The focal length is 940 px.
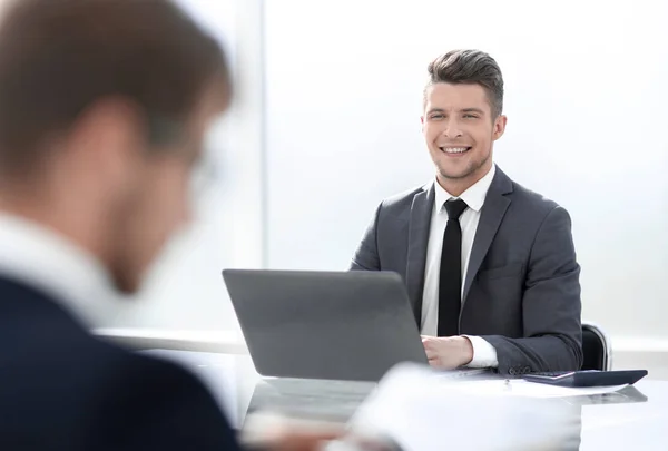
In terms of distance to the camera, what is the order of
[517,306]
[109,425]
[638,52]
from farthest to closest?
[638,52] > [517,306] > [109,425]

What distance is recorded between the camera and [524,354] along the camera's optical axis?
257 centimetres

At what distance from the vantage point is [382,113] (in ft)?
16.7

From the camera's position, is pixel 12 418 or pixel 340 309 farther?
pixel 340 309

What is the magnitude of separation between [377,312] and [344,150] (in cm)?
316

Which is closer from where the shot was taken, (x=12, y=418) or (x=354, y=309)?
(x=12, y=418)

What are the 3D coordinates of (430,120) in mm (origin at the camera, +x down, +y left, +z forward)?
(-354, -326, 3191)

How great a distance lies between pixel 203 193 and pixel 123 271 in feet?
0.31

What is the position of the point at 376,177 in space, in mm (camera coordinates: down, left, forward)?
(-260, -233, 5125)

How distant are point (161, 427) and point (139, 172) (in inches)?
7.7

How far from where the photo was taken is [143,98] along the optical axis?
72 cm

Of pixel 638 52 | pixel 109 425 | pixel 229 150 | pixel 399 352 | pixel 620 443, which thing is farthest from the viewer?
pixel 638 52

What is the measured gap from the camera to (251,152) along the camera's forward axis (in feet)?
17.4

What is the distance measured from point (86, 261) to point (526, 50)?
441cm

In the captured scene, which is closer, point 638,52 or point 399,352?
point 399,352

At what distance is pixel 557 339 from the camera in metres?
2.70

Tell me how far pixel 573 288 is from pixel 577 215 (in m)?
2.04

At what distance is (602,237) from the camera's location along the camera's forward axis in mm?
4809

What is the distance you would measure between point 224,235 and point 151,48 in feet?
15.0

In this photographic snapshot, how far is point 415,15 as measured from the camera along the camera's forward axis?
5.02 m

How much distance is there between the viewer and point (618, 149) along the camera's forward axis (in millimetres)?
4758

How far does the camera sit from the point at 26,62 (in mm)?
710

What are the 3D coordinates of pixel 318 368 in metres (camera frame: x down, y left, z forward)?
(0.33, 0.03, 2.17)
